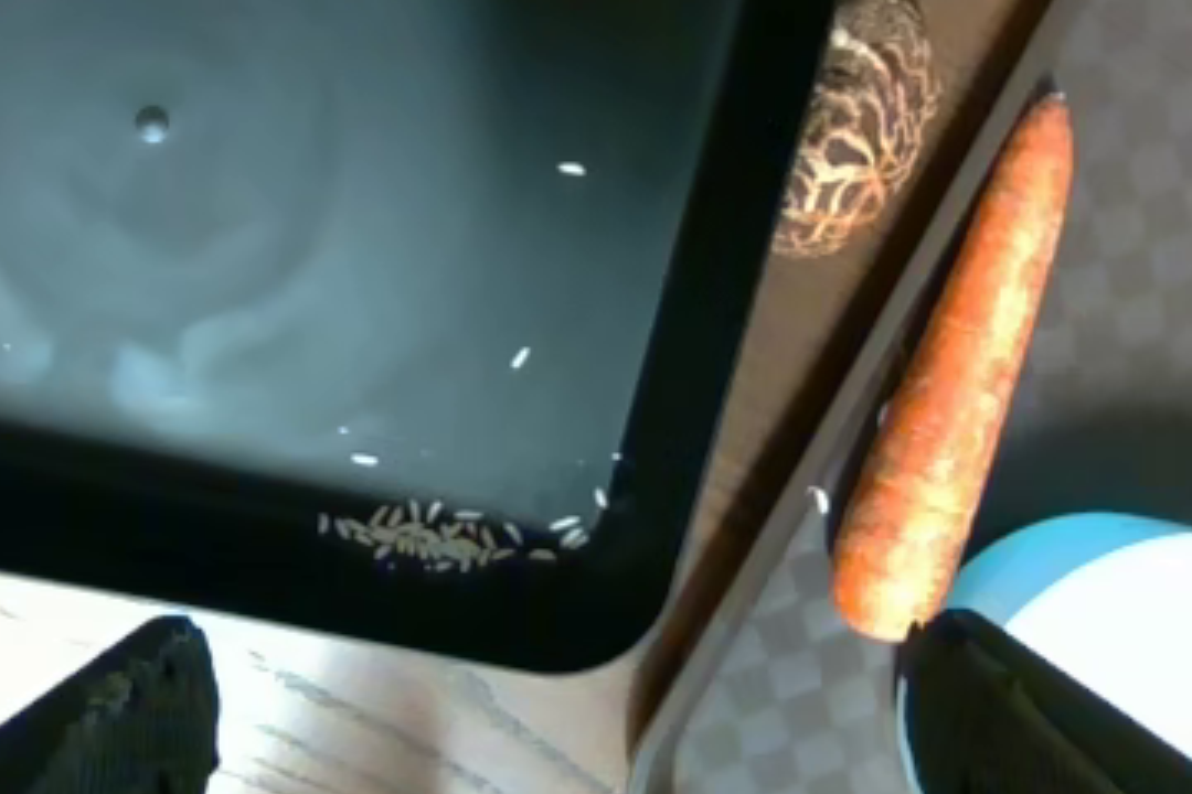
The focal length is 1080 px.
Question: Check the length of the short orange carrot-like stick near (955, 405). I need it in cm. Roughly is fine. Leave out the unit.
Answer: 14

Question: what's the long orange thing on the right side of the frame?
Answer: It looks like a carrot.

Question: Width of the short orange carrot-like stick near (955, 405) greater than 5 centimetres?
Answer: no

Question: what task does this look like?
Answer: Probably picking or placing the orange item, food handling

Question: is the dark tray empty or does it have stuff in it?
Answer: It isn't empty; there are small white rice-like grains in it, mostly clumped near one corner.

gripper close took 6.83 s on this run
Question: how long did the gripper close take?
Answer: The gripper close took 6.83 s.

